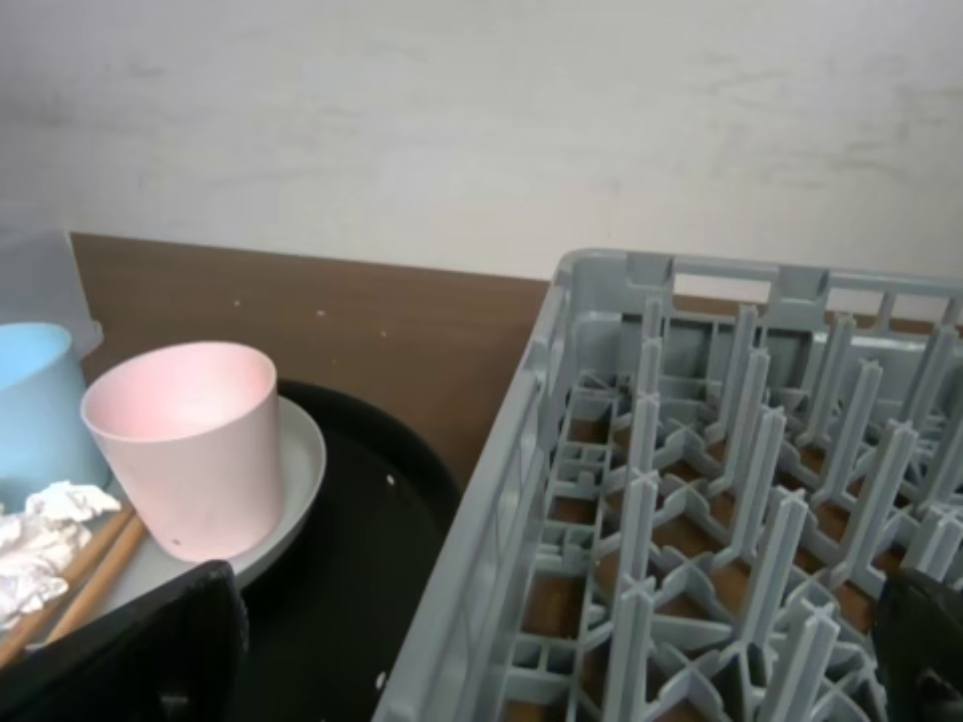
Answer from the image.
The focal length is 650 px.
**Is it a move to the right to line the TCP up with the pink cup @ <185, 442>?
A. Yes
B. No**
B

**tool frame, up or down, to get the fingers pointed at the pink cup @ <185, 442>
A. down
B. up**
A

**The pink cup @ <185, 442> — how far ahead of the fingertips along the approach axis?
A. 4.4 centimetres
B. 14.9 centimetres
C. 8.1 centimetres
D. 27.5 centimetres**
B

